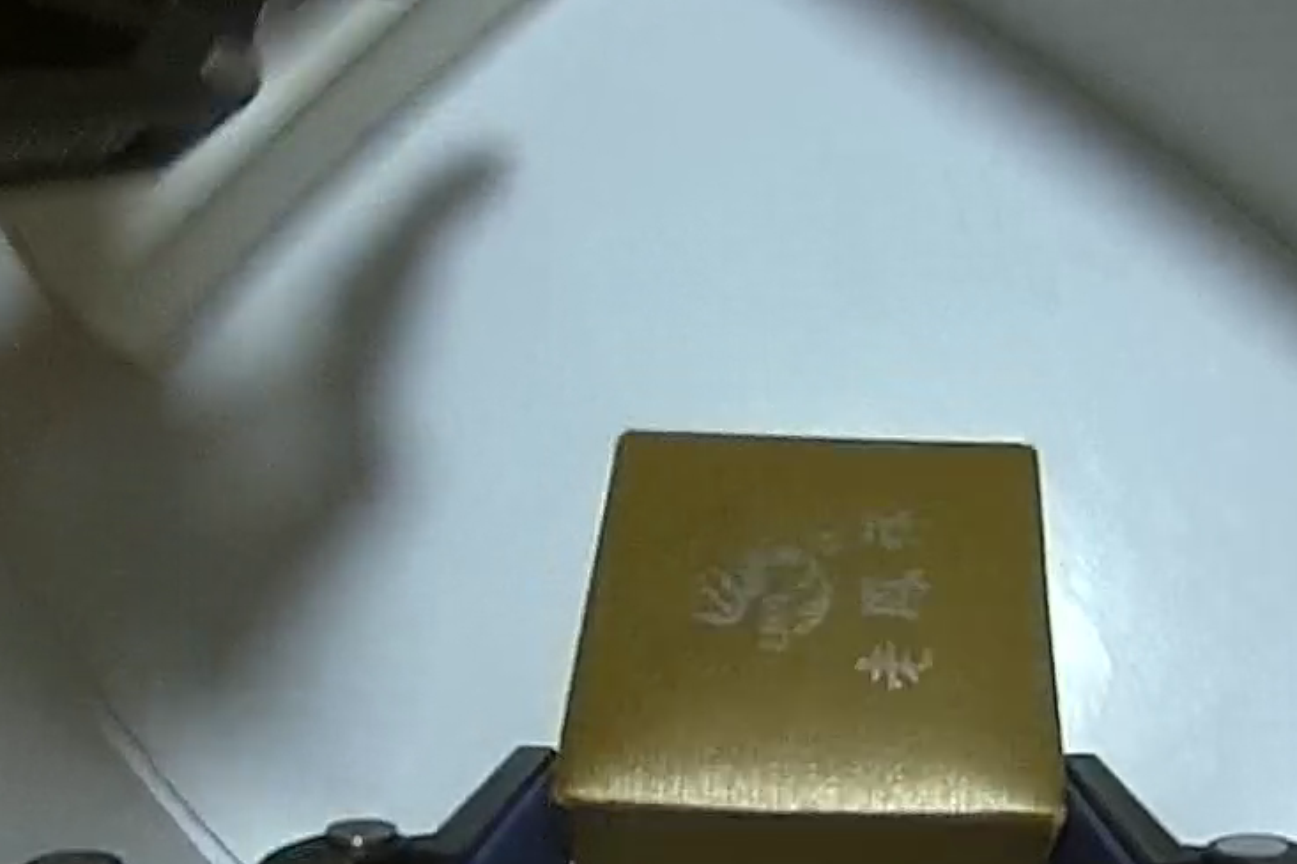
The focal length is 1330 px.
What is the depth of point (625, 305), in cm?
23.3
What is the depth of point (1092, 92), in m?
0.23
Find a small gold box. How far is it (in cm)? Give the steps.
Pixel: (809, 740)
Opposite edges: (569, 689), (1056, 706)
Apparent span = sqrt((1056 - 569)**2 + (706 - 689)**2) = 487 px
Actual span ~ 5.0 cm
Depth = focal length * actual span / apparent span = 1330 * 5.0 / 487 = 13.7 cm
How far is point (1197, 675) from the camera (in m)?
0.21
